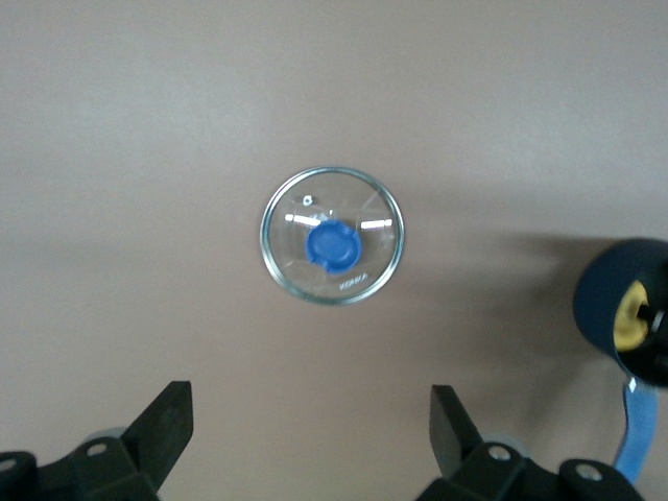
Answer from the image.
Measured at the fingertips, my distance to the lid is 29.5 cm.
